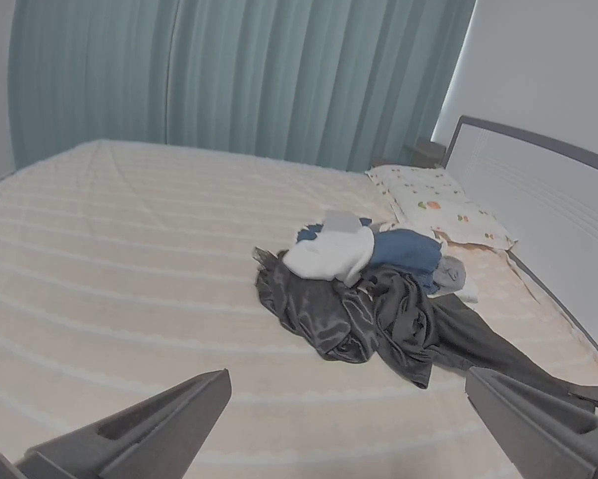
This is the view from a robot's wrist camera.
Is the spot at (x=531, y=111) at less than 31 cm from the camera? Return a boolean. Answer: False
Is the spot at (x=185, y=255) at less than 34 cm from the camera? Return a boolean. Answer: False
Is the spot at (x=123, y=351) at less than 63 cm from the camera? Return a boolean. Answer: True
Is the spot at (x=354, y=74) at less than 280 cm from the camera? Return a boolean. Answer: True
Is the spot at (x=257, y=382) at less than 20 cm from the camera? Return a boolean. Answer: False
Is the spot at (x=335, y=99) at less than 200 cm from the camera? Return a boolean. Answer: True
